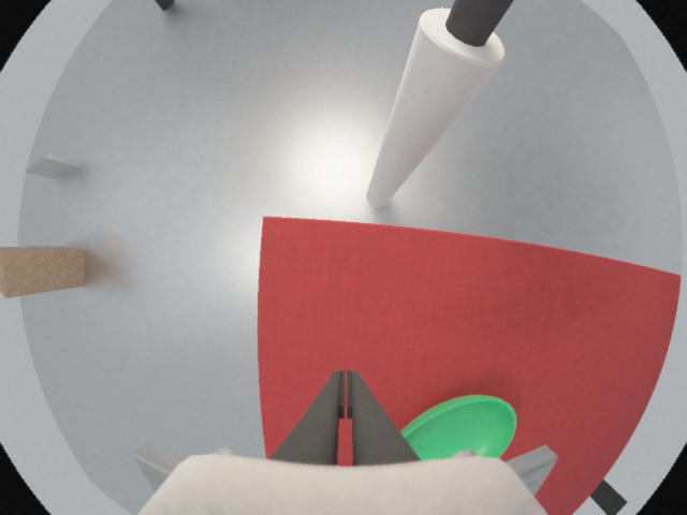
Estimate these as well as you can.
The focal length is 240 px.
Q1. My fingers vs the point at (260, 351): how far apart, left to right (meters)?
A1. Left 0.066 meters.

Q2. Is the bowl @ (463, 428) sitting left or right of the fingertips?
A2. Right.

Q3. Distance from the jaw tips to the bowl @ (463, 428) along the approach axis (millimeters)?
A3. ~71 millimeters.

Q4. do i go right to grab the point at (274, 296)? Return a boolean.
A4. False

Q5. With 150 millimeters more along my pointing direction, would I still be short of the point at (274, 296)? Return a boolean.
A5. False

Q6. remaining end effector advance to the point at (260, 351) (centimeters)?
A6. ~7.4 centimeters.

